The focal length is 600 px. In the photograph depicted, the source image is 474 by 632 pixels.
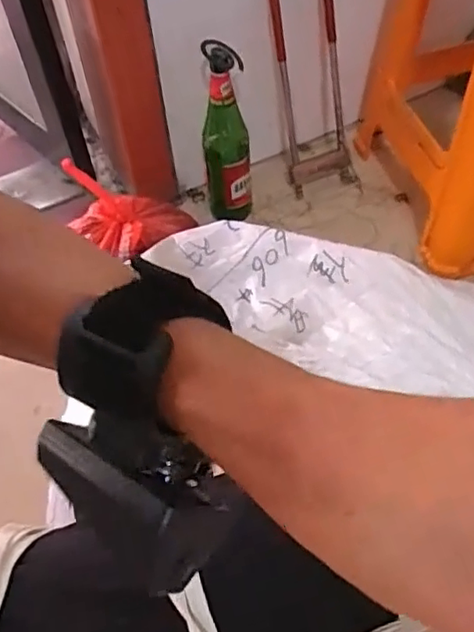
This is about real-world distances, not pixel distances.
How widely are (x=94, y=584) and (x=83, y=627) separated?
0.02 meters

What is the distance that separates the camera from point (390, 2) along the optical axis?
1010 mm

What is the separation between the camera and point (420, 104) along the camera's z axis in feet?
3.72

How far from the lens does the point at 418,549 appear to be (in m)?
0.14

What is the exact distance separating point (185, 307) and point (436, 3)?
1.16 m

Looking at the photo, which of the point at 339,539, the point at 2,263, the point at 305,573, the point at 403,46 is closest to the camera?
the point at 339,539

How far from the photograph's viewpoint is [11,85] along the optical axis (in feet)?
4.50

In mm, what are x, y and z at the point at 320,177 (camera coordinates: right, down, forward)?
(145, -241, 1039)

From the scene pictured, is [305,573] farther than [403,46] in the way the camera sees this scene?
No

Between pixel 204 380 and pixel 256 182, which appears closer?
pixel 204 380

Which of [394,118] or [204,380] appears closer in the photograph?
[204,380]

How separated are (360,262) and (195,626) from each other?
0.58m

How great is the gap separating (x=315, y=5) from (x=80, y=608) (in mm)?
1047

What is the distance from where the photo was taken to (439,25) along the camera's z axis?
3.765ft

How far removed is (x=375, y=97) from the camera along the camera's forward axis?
42.07 inches

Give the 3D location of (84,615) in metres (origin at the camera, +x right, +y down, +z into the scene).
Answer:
(-0.072, 0.141, 0.290)

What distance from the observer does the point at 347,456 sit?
14.7cm

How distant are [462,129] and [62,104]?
0.69 meters

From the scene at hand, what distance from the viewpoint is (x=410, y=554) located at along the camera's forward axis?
14.3cm

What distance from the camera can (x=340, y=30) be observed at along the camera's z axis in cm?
119.9

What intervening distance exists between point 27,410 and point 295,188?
55.8 cm

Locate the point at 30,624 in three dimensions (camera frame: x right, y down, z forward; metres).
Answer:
(-0.096, 0.144, 0.288)

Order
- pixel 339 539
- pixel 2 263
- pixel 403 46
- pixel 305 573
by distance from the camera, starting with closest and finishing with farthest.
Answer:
1. pixel 339 539
2. pixel 2 263
3. pixel 305 573
4. pixel 403 46
